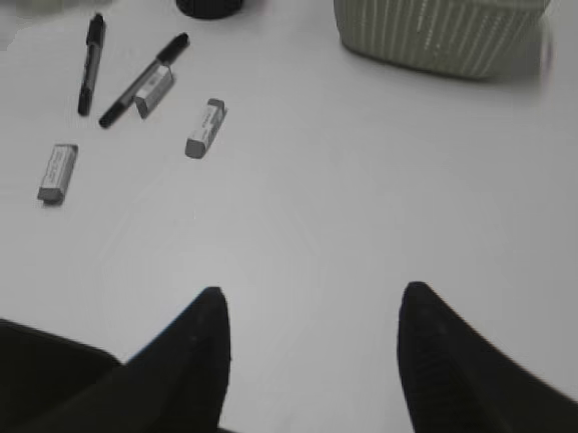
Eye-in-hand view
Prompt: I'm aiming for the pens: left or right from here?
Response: left

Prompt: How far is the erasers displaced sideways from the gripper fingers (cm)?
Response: left by 8.8

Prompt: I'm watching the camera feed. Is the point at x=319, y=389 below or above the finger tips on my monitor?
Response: below

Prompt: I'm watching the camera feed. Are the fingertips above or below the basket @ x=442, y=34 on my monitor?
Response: below

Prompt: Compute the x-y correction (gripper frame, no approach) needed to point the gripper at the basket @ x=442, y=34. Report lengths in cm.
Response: right by 11.8, then up by 4.3

